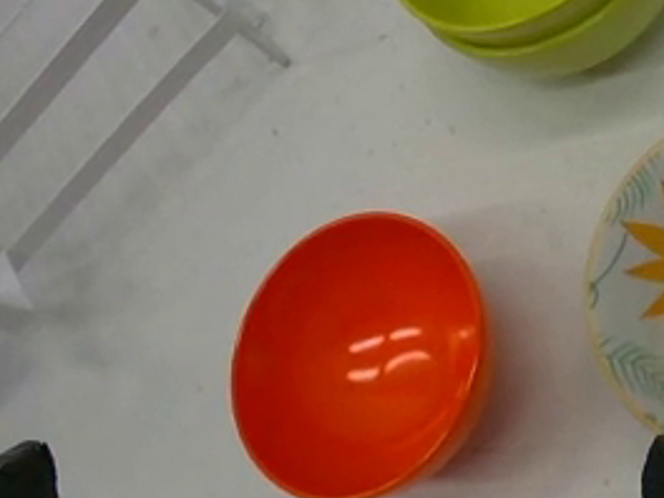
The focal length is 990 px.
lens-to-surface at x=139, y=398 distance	20 in
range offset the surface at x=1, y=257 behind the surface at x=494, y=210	4 in
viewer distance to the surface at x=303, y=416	16 in
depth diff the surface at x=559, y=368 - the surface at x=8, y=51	-13 in
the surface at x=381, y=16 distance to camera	20 in
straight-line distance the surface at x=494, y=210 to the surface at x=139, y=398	8 in
